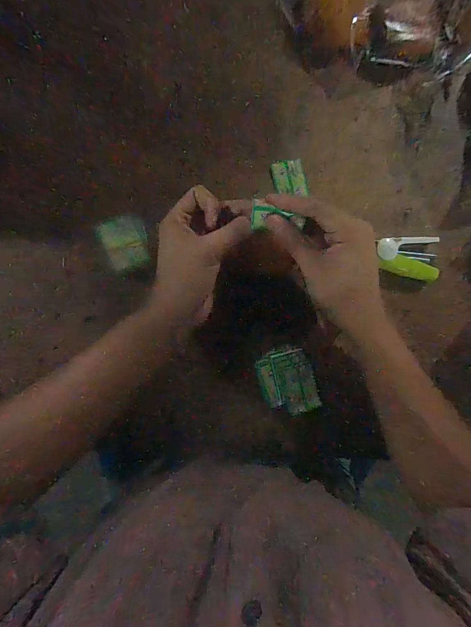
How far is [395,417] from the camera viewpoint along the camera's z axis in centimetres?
33.1

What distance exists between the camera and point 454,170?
15.25 inches

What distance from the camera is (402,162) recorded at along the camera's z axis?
0.385 m

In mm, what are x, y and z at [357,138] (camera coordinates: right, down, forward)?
(146, -210, 380)

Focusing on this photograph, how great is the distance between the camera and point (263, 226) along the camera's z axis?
0.931ft

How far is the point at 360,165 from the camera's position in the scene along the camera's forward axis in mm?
381

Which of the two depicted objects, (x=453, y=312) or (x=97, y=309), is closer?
(x=97, y=309)

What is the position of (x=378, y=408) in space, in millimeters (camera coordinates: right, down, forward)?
(152, 101, 338)

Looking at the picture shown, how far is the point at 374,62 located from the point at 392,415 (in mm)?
400

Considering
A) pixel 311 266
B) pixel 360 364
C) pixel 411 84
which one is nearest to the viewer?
pixel 311 266

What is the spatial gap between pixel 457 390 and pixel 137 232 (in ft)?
1.420

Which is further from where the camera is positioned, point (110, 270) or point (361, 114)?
point (361, 114)

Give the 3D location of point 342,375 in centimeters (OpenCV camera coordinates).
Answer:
(11.9, 6.9, 35.1)

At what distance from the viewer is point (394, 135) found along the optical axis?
38.3 cm

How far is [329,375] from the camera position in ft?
1.161

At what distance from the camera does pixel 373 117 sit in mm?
379

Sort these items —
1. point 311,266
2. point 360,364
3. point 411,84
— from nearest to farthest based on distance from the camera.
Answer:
point 311,266 → point 360,364 → point 411,84

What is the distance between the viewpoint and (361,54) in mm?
364

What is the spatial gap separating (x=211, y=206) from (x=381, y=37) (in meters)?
0.296

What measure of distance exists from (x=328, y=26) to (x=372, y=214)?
0.218 m

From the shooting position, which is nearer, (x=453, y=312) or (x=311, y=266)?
(x=311, y=266)
